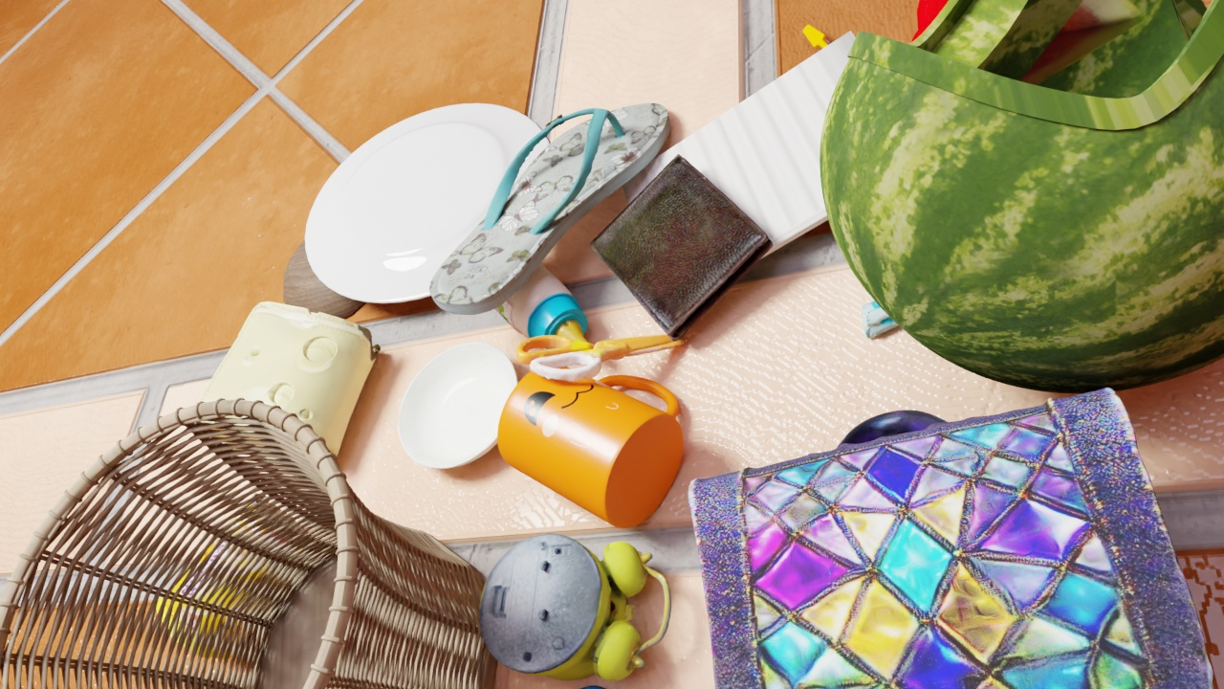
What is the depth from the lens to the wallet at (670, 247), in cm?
63.9
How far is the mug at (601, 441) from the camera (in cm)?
58.4
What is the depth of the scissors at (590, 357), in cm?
59.8
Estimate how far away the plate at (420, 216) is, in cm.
79.3
